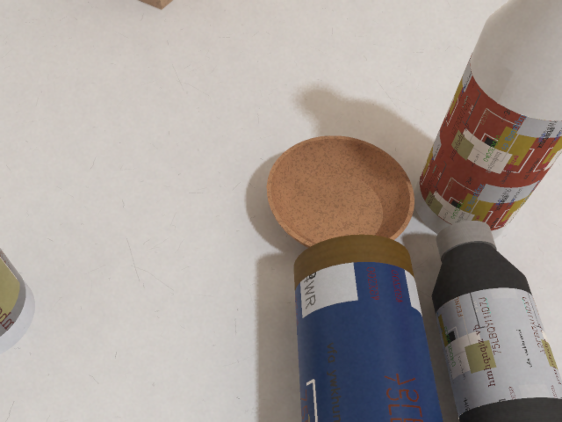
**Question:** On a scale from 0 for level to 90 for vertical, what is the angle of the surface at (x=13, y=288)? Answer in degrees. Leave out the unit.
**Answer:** 90

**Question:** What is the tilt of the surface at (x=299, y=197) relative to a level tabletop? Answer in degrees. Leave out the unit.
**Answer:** 0

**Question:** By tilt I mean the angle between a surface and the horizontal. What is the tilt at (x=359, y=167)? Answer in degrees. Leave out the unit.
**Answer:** 50

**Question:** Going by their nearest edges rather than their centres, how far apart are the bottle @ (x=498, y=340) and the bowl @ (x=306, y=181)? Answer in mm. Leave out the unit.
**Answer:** 17

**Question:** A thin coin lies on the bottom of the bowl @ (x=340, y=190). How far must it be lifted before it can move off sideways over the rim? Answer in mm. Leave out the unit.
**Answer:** 19

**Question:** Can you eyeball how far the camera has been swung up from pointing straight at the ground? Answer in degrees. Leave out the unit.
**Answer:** 35

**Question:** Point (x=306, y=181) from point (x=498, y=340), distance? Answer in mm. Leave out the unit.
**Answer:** 150

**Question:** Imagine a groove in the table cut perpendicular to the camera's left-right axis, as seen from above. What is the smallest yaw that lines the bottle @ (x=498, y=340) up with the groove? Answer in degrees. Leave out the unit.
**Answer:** 7

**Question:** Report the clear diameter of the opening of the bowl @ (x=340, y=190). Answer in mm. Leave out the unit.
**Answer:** 82

